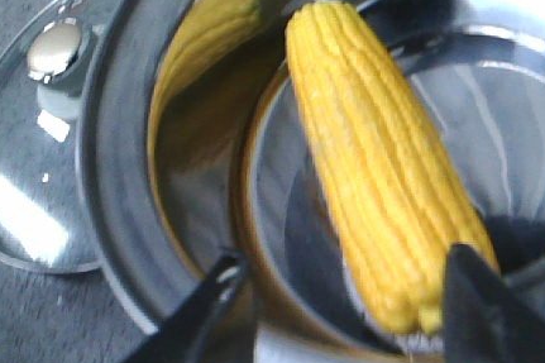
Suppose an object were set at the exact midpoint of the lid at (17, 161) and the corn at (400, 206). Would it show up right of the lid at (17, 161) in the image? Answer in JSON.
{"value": "yes"}
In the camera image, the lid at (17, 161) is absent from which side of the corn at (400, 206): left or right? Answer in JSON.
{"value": "right"}
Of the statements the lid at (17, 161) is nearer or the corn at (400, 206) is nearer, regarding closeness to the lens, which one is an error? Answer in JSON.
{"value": "the lid is nearer"}
